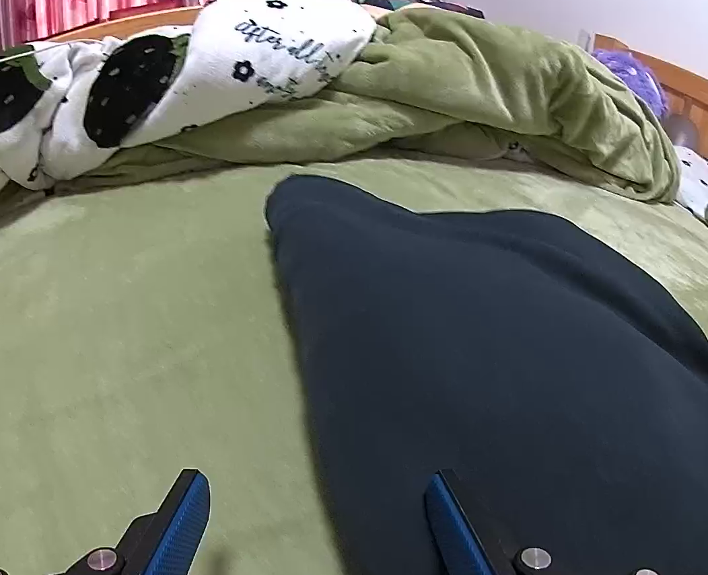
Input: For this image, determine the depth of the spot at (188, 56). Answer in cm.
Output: 38.7 centimeters.
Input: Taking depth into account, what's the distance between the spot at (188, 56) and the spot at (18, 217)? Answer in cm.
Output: 29.3 centimeters.
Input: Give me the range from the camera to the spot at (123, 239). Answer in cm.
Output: 34.3 centimeters.
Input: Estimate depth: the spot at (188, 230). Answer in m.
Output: 0.353 meters.
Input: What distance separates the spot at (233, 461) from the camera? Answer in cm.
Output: 17.0 centimeters.
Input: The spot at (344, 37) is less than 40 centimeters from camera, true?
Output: No.
